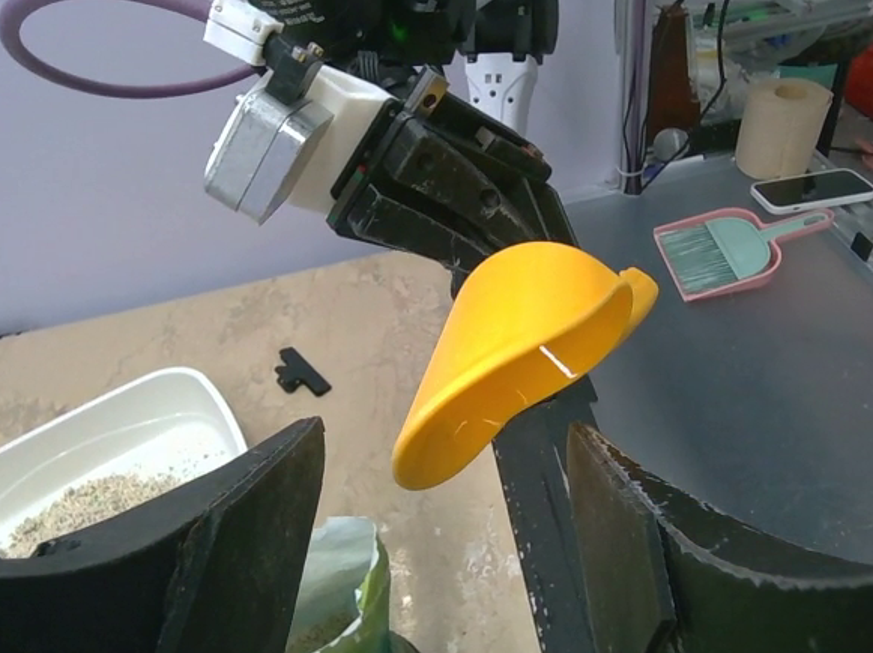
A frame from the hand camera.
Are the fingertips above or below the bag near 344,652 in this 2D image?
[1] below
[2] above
2

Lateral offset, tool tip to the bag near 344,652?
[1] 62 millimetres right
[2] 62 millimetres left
2

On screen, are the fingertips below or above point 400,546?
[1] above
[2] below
1

